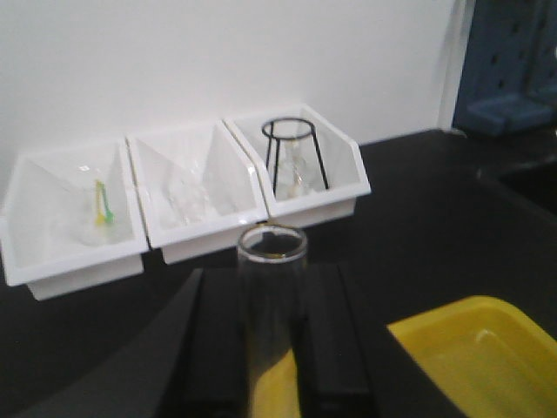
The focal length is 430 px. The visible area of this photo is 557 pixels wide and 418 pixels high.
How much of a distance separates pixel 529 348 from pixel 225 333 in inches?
17.64

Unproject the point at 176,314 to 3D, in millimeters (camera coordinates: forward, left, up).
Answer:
(90, 19, -26)

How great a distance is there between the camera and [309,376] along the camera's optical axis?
0.078 m

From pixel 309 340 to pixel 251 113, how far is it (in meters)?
0.687

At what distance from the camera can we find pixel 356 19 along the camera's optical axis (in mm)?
734

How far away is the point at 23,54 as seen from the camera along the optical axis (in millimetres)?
584

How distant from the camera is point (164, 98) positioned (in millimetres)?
683

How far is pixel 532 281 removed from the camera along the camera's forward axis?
1.738ft

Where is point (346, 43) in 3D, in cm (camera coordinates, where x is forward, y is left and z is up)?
(75.0, -13.5, 25.5)

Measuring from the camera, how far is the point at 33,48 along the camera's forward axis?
585 millimetres

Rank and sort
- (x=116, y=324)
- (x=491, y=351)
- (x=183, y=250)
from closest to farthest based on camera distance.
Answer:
(x=491, y=351)
(x=116, y=324)
(x=183, y=250)

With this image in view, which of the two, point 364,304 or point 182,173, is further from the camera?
point 182,173

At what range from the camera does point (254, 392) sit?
9.4 centimetres

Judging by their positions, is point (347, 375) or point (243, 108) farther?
point (243, 108)

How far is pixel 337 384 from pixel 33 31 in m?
0.647

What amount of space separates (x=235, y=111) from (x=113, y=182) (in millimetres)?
244

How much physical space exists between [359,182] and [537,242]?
251 mm

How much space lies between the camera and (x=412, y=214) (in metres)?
0.659

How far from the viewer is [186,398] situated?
0.073m

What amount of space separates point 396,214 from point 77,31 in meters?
0.529

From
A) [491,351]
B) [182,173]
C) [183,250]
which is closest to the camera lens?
[491,351]

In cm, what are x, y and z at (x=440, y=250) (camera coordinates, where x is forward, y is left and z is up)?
(58.6, -23.2, -8.2)

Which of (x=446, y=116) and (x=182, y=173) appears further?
(x=446, y=116)
